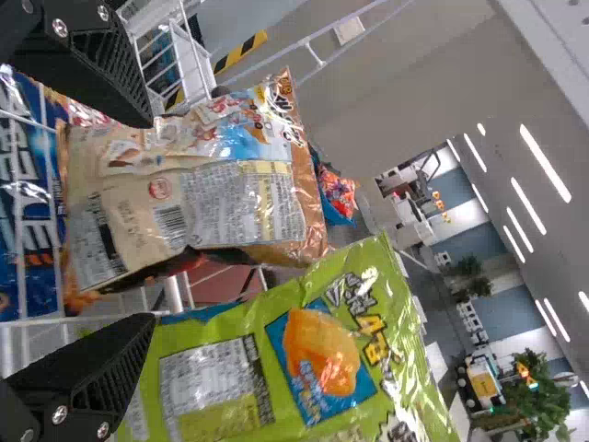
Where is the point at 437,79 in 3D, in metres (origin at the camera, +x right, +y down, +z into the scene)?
(0.584, -0.586, 1.515)

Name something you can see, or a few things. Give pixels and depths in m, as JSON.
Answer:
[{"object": "beige bag", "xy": [231, 207], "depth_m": 0.252}, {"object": "green bag", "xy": [396, 322], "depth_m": 0.234}]

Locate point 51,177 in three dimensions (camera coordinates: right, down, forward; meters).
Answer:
(-0.219, -0.037, 0.319)

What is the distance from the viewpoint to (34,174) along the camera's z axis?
312 millimetres

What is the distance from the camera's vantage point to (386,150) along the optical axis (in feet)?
6.146

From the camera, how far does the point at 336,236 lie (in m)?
1.512

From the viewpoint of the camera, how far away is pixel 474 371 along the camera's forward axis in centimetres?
647.5

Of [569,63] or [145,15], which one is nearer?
[569,63]

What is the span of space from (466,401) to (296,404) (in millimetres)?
7421

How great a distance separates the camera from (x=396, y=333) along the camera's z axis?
23.3 centimetres

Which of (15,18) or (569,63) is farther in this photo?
(569,63)

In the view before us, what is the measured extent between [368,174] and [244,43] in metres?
0.973

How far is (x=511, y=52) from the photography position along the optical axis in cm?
147.5

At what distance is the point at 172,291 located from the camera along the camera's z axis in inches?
13.20

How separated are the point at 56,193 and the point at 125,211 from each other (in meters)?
0.127

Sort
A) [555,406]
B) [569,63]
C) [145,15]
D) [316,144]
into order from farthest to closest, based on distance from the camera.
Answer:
[555,406]
[316,144]
[145,15]
[569,63]

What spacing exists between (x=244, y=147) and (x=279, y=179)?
0.109 ft

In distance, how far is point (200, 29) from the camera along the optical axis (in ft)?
7.080
